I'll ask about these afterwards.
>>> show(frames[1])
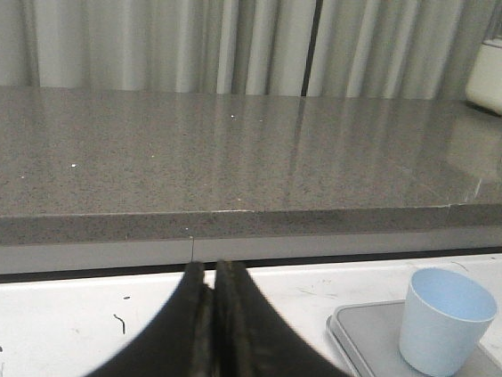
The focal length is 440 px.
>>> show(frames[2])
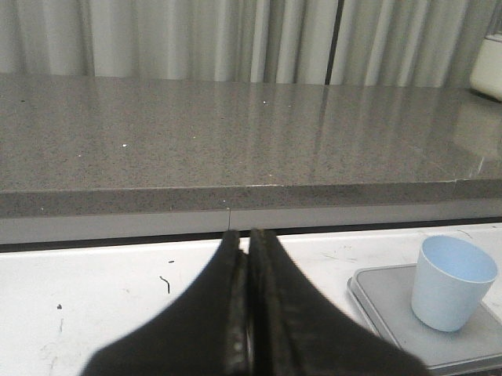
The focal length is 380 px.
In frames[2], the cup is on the right.
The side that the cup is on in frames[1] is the right.
